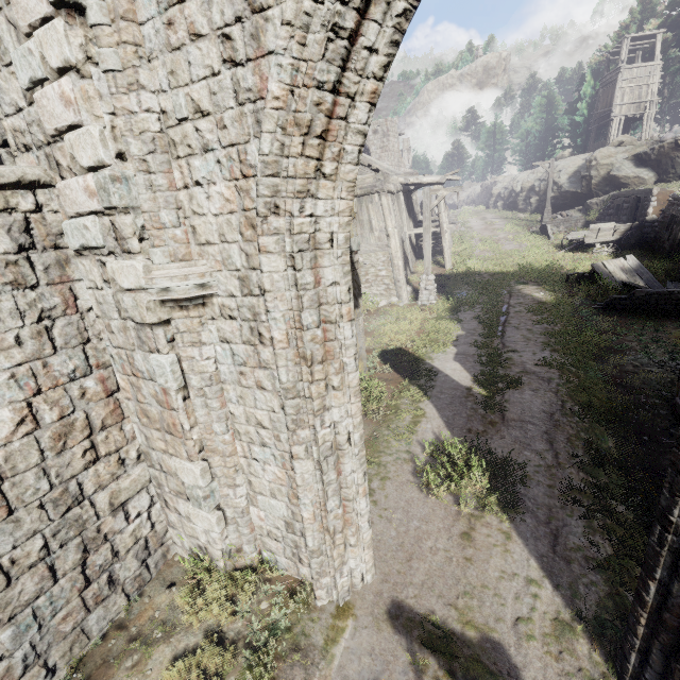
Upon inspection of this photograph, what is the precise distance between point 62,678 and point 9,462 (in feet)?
10.5

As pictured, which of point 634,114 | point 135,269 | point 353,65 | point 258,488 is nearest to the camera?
point 353,65

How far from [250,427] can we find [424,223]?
40.7ft

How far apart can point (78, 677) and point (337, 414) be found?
5.17m

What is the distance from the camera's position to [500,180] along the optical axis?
46125 mm

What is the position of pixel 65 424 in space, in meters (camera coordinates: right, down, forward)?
(-3.59, 1.10, 4.45)

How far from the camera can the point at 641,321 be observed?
1116 cm

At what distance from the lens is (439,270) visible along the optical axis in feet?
64.2

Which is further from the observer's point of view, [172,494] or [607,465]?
[607,465]

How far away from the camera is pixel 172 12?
3.13 metres

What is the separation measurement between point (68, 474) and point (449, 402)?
751cm

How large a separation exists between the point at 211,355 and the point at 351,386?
187 cm

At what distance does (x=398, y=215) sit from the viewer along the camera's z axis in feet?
57.0

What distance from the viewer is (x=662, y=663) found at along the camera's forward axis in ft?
10.8

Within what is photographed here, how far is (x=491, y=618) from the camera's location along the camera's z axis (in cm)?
447

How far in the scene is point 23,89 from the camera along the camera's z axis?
377cm

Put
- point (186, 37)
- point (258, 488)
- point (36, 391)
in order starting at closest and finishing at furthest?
point (186, 37), point (36, 391), point (258, 488)

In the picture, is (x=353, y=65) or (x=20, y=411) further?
(x=20, y=411)

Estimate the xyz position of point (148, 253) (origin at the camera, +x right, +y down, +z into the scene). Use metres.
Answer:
(-2.23, -1.01, 3.95)

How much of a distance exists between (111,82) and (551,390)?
9.78 meters

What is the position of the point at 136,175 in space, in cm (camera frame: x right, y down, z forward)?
(-221, -178, 369)

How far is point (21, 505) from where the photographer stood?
4105 millimetres
